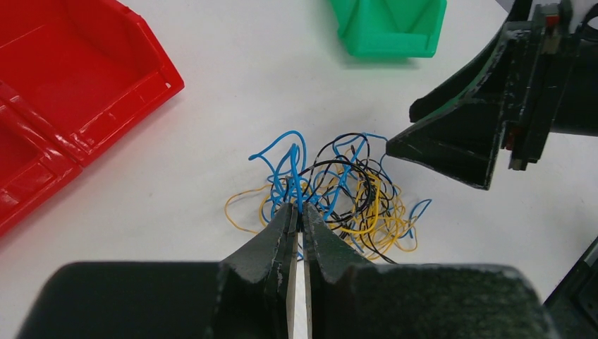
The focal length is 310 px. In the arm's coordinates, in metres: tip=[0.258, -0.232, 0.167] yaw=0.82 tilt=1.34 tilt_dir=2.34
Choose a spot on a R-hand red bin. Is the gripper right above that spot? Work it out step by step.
R-hand red bin: at (90, 75)
Going straight down, the gripper lands at: (262, 263)
Gap right in the picture ~ -0.191 m
Gap up in the picture ~ 0.176 m
Picture right, in the arm's axes = (cos(yaw), sin(yaw)) = (cos(0.82), sin(0.82)) = (0.682, 0.731)
Picture up, in the arm's axes = (-sin(yaw), cos(yaw)) = (-0.731, 0.682)
Move = gap right * picture right + gap up * picture up = -0.191 * (0.682, 0.731) + 0.176 * (-0.731, 0.682) = (-0.259, -0.020) m
Goal = tip + move = (0.258, -0.232) + (-0.259, -0.020) = (-0.001, -0.252) m
Distance to move = sqrt((-0.259)**2 + (-0.020)**2) = 0.260 m
Lined up (within 0.02 m)? 0.260 >= 0.02, so no
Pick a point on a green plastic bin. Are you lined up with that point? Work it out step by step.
Green plastic bin: at (387, 34)
Going straight down, the gripper lands at: (262, 263)
Gap right in the picture ~ 0.132 m
Gap up in the picture ~ 0.275 m
Picture right, in the arm's axes = (cos(yaw), sin(yaw)) = (cos(0.82), sin(0.82)) = (0.682, 0.731)
Picture up, in the arm's axes = (-sin(yaw), cos(yaw)) = (-0.731, 0.682)
Move = gap right * picture right + gap up * picture up = 0.132 * (0.682, 0.731) + 0.275 * (-0.731, 0.682) = (-0.111, 0.284) m
Goal = tip + move = (0.258, -0.232) + (-0.111, 0.284) = (0.147, 0.052) m
Distance to move = sqrt((-0.111)**2 + 0.284**2) = 0.305 m
Lined up (within 0.02 m)? 0.305 >= 0.02, so no
